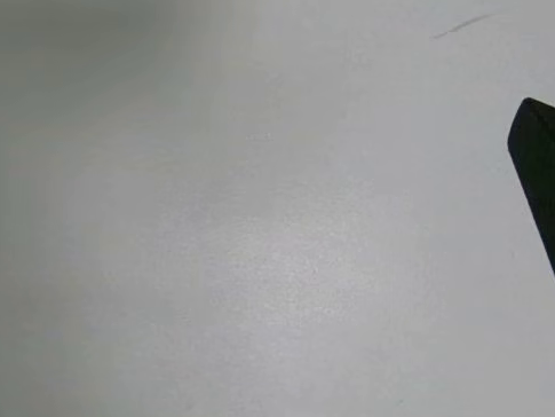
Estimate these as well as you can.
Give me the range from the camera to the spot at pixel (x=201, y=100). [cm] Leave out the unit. 27.0
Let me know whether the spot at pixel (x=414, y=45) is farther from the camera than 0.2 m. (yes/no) yes
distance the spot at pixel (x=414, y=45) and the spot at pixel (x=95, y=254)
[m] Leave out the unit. 0.142
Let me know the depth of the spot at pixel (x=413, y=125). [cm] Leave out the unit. 28.8
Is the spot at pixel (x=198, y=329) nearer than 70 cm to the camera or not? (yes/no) yes
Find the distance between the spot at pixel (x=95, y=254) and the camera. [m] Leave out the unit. 0.272
